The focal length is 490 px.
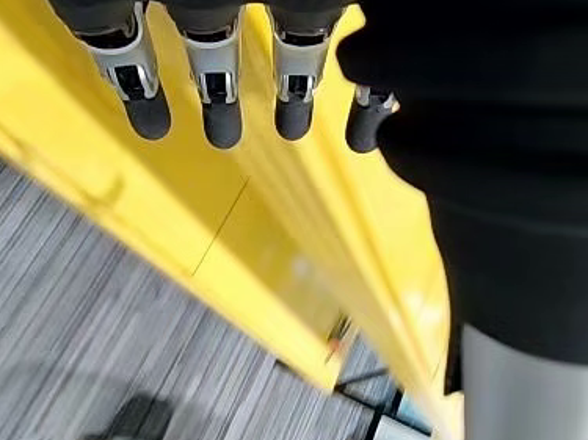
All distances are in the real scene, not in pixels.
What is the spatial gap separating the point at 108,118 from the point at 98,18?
1.628ft

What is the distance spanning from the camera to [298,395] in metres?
1.366

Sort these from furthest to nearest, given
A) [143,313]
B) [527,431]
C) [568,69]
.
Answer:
[143,313], [527,431], [568,69]

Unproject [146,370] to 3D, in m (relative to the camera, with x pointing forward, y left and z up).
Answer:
(0.909, 0.283, -0.290)

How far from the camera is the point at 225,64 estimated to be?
149 millimetres

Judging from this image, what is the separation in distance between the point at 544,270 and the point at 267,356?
1.193m

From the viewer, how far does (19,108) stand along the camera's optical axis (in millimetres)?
492

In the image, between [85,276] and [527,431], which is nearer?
[527,431]

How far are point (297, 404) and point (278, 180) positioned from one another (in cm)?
121.8

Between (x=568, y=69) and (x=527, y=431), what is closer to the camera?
(x=568, y=69)

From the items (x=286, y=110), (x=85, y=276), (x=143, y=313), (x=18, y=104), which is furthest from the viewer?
(x=143, y=313)

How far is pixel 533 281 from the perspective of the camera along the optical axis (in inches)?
2.48

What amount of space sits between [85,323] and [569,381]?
823mm

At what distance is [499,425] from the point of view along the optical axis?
7.9 centimetres

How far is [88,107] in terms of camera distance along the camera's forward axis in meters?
0.543

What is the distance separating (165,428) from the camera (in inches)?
38.74

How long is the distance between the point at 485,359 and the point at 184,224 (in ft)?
2.083

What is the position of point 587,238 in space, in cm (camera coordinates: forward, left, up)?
(5.6, -3.1, -0.2)

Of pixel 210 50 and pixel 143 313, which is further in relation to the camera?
pixel 143 313

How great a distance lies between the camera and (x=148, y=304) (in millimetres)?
873

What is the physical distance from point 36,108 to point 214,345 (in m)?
0.670

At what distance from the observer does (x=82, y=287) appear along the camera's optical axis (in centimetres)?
76.2

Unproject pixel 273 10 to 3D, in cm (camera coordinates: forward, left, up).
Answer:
(13.1, 0.6, 5.5)
